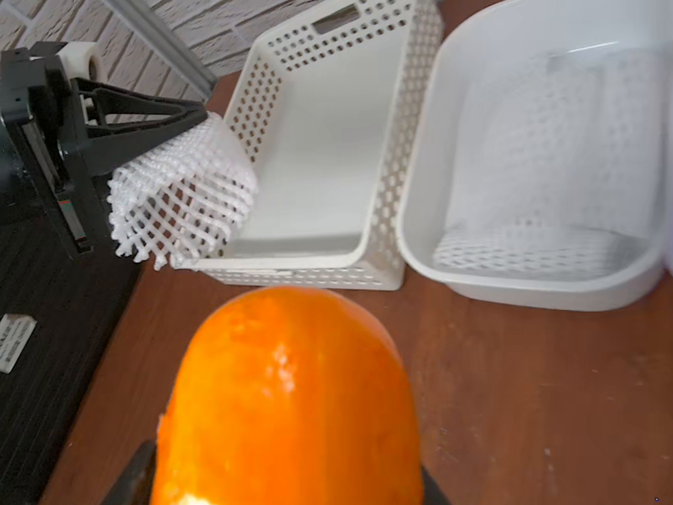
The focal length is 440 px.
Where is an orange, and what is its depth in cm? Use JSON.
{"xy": [285, 501], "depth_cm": 5.8}
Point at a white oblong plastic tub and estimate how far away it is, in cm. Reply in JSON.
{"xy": [617, 6], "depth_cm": 33.2}
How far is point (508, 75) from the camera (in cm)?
38.2
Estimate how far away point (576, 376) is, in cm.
27.4
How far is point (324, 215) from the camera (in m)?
0.477
